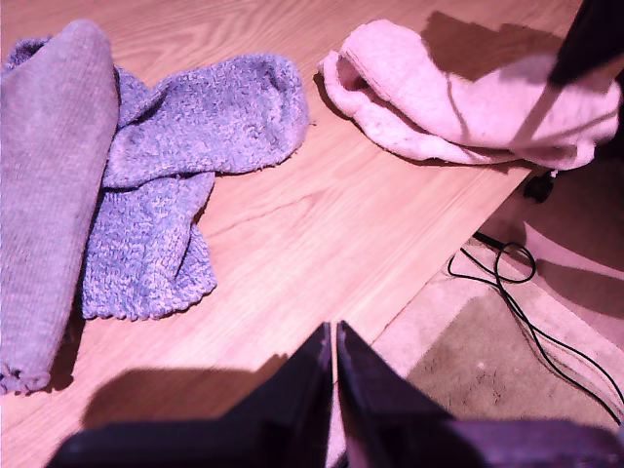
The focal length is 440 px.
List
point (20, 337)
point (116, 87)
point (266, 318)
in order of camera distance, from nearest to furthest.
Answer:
1. point (20, 337)
2. point (266, 318)
3. point (116, 87)

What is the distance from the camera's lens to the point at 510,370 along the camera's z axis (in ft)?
3.585

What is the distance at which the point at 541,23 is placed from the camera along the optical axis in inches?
19.16

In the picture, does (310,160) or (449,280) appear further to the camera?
(449,280)

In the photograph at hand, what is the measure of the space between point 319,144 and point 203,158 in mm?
92

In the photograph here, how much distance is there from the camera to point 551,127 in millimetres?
314

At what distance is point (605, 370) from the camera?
1.133 metres

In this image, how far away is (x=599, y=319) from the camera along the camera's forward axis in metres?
1.221

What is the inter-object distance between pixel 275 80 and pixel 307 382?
0.264 m

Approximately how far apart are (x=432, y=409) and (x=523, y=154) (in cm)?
31.1

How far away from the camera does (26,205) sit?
24.1 centimetres

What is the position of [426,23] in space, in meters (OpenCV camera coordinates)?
(0.109, -0.218, 0.448)

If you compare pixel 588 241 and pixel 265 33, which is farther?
pixel 588 241

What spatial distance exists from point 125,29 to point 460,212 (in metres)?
0.309

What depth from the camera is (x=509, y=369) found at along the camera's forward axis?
3.594 feet

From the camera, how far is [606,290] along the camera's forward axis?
50.47 inches

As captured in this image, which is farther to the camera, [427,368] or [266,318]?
[427,368]

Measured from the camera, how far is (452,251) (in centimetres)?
30.6

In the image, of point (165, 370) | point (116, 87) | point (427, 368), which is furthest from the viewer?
point (427, 368)

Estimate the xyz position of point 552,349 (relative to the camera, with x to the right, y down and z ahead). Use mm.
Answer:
(602, 284, 1143)

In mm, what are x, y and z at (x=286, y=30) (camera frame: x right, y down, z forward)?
(-30, -190, 404)

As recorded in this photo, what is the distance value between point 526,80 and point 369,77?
4.40 inches

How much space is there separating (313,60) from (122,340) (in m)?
0.279
